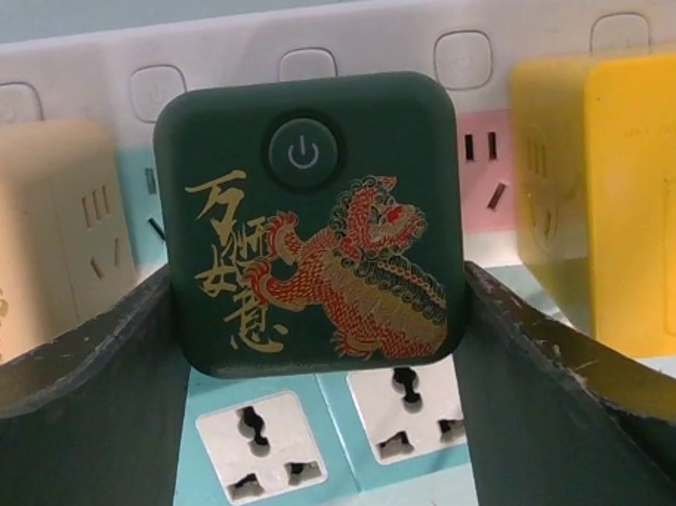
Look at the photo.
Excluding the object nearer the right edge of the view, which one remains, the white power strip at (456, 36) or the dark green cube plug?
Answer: the dark green cube plug
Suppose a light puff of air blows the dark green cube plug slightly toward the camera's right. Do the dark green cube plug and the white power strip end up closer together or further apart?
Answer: closer together
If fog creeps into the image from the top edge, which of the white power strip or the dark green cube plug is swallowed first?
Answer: the white power strip
